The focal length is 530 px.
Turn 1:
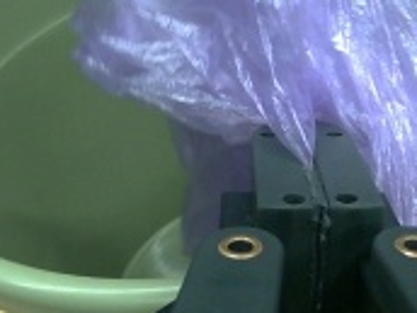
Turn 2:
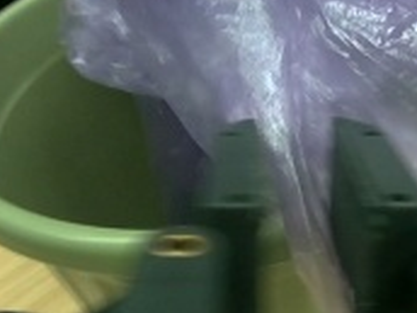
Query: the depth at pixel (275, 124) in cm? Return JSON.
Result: {"value_cm": 10.3}
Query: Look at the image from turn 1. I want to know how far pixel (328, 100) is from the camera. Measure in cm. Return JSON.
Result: {"value_cm": 10.7}
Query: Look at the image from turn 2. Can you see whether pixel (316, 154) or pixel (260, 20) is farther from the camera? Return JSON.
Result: {"value": "pixel (260, 20)"}
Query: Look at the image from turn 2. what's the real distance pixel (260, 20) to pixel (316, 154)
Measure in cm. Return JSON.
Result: {"value_cm": 4.3}
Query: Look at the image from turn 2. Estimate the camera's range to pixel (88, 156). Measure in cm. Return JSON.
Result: {"value_cm": 28.6}
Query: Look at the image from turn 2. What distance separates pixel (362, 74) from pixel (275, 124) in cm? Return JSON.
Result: {"value_cm": 2.5}
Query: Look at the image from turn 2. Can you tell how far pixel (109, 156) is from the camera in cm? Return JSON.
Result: {"value_cm": 29.7}
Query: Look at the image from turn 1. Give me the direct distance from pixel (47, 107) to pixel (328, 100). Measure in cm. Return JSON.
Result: {"value_cm": 18.6}
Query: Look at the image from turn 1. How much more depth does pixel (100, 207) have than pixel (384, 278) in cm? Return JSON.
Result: {"value_cm": 21.9}
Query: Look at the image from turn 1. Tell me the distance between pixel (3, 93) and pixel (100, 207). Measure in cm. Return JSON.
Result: {"value_cm": 7.9}
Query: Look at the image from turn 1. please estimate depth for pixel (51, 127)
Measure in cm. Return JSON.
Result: {"value_cm": 26.3}
